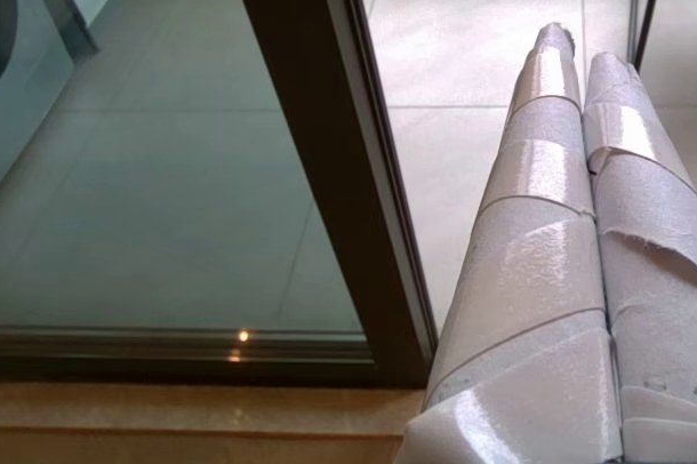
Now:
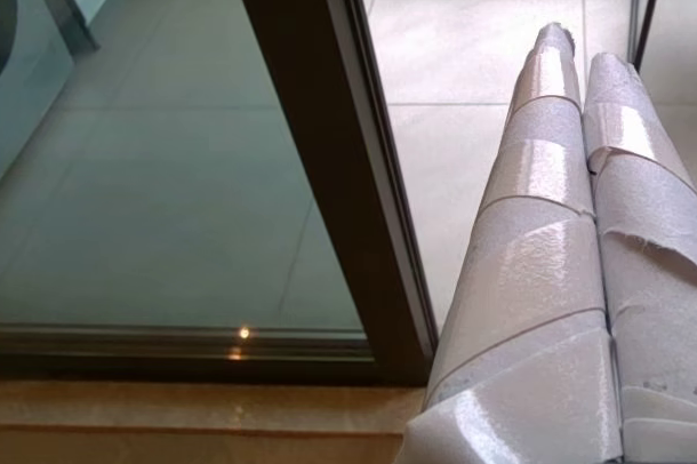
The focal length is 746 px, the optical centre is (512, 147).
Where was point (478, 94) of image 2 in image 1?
[478, 96]
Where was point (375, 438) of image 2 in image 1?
[374, 439]
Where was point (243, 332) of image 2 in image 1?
[243, 334]
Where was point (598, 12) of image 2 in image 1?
[597, 14]
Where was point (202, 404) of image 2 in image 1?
[202, 406]
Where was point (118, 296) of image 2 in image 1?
[117, 298]
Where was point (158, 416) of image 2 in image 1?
[157, 418]
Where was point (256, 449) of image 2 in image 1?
[255, 451]
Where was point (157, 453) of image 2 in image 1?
[156, 455]
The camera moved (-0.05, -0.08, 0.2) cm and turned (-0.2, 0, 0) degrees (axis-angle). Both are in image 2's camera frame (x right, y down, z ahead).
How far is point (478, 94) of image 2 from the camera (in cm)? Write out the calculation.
Match in image 1: (478, 96)
Lens distortion: small
Corrected for the turn = (478, 96) rotated by (0.2, 0, 0) degrees = (478, 93)
Parallax in y = 93 - 94 = -1 px, too small to triangulate
Estimated depth ~ 168.3 cm
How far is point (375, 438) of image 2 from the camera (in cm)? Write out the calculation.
Match in image 1: (374, 439)
Lens distortion: small
Corrected for the turn = (374, 439) rotated by (0.2, 0, 0) degrees = (374, 436)
Parallax in y = 436 - 438 = -2 px, too small to triangulate
Estimated depth ~ 114.6 cm
